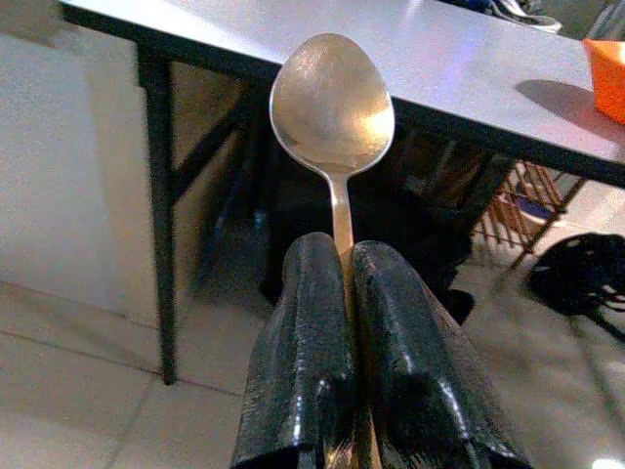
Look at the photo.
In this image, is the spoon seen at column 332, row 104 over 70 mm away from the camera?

yes

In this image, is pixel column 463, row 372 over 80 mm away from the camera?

no

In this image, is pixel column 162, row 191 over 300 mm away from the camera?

yes

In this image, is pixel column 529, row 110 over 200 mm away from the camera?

yes

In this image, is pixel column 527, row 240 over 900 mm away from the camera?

yes

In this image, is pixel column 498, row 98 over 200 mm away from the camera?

yes

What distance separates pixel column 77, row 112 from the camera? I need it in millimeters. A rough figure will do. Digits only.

587

